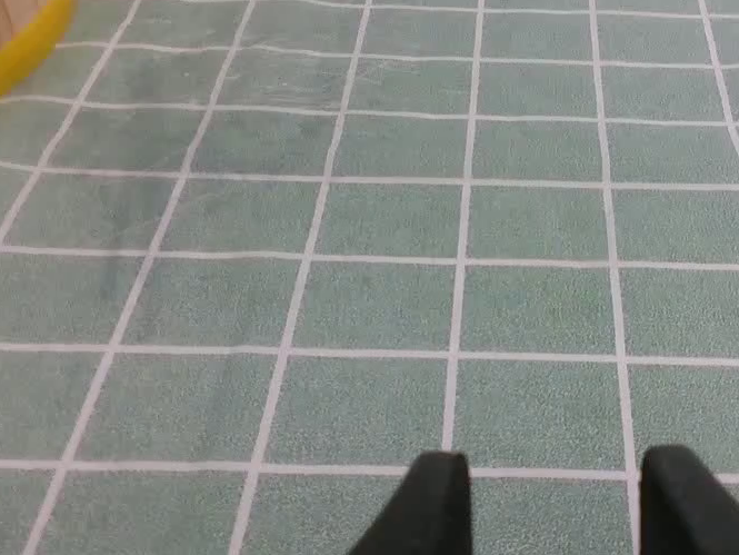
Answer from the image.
Question: Need depth of the spot at (47,155) from the camera. (Unit: millimetres) Tell me briefly.
Answer: It's roughly 374 mm from the lens.

Question: farther from camera: the spot at (312,17) or the spot at (202,177)? Tell me briefly.
Answer: The spot at (312,17) lies farther out.

Question: Which object, the spot at (717,71) or the spot at (182,368), has more distance to the camera? Tell me briefly.
Answer: Farther: the spot at (717,71)

Question: Report the depth value at the spot at (596,55). (Unit: millimetres) Tell me briefly.
Answer: Looks like 404 mm.

Question: Straight-line distance, the spot at (47,155) to the spot at (202,177)? (Unit: millimetres) Tell me briefly.
Answer: Approximately 57 mm.

Question: What's the distance to the spot at (46,142) from the camera position? (Unit: millimetres) Tell me briefly.
Answer: The camera is 380 mm from the spot at (46,142).

Question: Using depth, how far is the spot at (596,55) from the spot at (312,17)? (Unit: millimetres) Tell me briefly.
Answer: It's about 122 mm.

